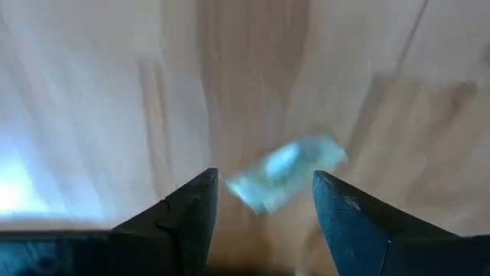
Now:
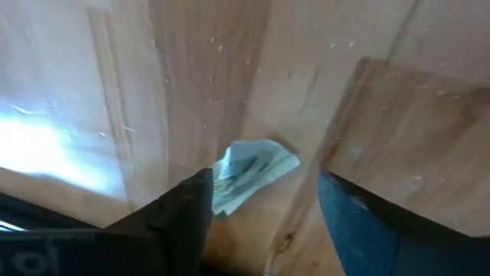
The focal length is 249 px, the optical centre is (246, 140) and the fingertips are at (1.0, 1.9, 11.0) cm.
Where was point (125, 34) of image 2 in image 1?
[173, 77]
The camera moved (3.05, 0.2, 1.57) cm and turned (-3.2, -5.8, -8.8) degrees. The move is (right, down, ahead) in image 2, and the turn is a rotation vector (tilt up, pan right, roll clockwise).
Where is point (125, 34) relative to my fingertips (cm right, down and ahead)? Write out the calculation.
Same point in image 1: (173, 77)
Lens distortion: small
Corrected for the turn = (173, 77) rotated by (3.2, 5.8, 8.8) degrees = (210, 55)
Parallax in x = 210 − 125 = 85 px
Pixels from centre = 210 − 246 = -36 px
Depth = (focal length × move right − pixels from centre × move ahead) ÷ parallax = (249 × 3.05 − (-36) × 1.57) ÷ 85 = (759.45 − (-56.52)) ÷ 85 = 815.97 ÷ 85 = 9.6 cm
Right of the camera = (x − centre x) × depth ÷ focal length = (125 − 246) × 9.6 ÷ 249 = -4.7 cm
Down from the camera = (y − centre y) × depth ÷ focal length = (34 − 140) × 9.6 ÷ 249 = -4.1 cm
From the fingertips = (right, down, depth) − fingertips = (-4.7, -4.1, 9.6) − (1.0, 1.9, 11.0) = (-5.7, -6.0, -1.4) cm
Between the fingers? no
